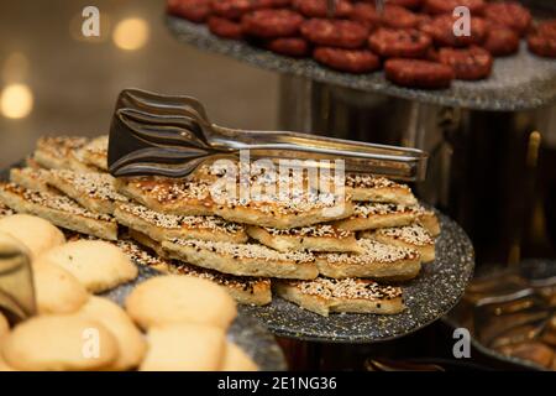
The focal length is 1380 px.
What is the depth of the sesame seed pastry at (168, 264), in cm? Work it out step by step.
Edge pixels: (131, 247), (271, 298)
True span ≈ 10.2 cm
Apparent span = √((271 − 131)² + (298 − 247)²) = 149 px
Distance from the camera = focal length × true span / apparent span = 1380 × 10.2 / 149 = 94.5 cm
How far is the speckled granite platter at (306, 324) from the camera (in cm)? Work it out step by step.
Edge pixels: (273, 334), (469, 237)
True span ≈ 14.8 cm
Apparent span = √((469 − 273)² + (334 − 237)²) = 219 px
Distance from the camera = focal length × true span / apparent span = 1380 × 14.8 / 219 = 93.3 cm
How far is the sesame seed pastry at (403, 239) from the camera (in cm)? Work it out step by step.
Edge pixels: (366, 231), (433, 260)
True span ≈ 5.2 cm
Apparent span = √((433 − 366)² + (260 − 231)²) = 73 px
Distance from the camera = focal length × true span / apparent span = 1380 × 5.2 / 73 = 98.3 cm
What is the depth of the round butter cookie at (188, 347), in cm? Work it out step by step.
Edge pixels: (147, 347), (225, 347)
True span ≈ 4.0 cm
Apparent span = 225 − 147 = 78 px
Distance from the camera = focal length × true span / apparent span = 1380 × 4.0 / 78 = 70.8 cm
